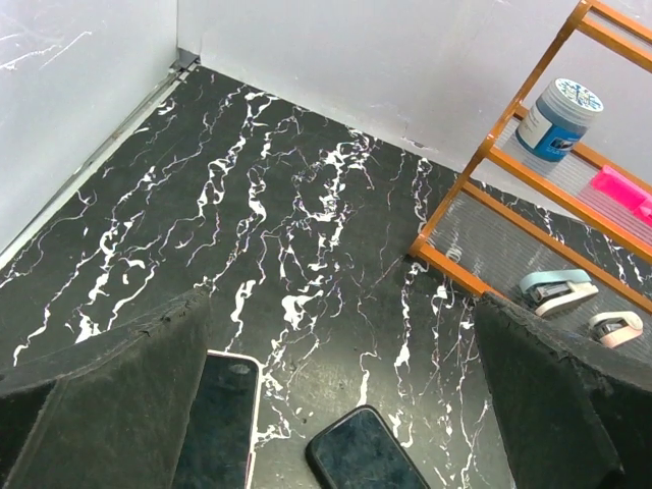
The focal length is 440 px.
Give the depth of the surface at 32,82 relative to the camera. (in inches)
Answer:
Approximately 16.0 inches
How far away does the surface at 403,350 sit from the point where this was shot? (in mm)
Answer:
Approximately 461 millimeters
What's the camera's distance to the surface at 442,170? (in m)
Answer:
Approximately 0.685 meters
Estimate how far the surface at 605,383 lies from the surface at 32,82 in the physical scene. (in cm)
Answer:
Approximately 48.7 centimeters
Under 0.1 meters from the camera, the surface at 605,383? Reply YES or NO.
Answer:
YES
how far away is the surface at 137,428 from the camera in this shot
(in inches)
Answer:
Approximately 3.9 inches
